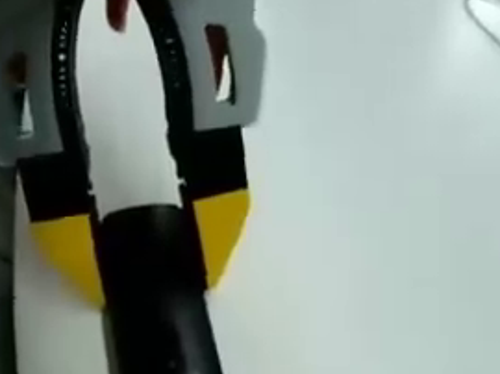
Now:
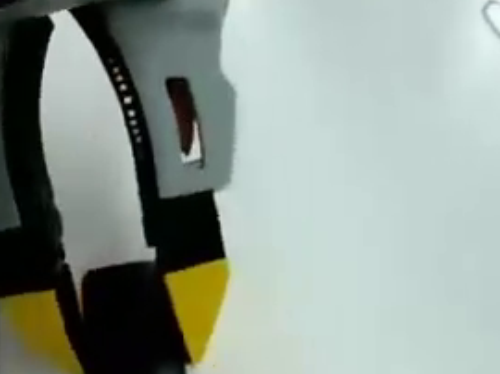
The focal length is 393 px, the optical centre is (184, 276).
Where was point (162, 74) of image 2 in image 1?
[202, 21]
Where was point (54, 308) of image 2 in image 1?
[87, 232]
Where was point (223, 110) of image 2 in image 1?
[254, 56]
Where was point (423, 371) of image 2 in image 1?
[416, 306]
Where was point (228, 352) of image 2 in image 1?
[242, 283]
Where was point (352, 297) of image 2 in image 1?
[350, 239]
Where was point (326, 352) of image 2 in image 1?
[330, 285]
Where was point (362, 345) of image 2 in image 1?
[361, 280]
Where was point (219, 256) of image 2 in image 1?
[242, 186]
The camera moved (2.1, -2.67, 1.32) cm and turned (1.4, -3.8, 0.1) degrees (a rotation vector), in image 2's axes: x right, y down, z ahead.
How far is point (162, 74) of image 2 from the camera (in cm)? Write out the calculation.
Match in image 1: (202, 21)
Lens distortion: too large to triangulate
Depth ≈ 9.8 cm
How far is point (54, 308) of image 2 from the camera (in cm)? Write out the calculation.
Match in image 1: (87, 232)
Lens distortion: too large to triangulate
Depth ≈ 13.8 cm
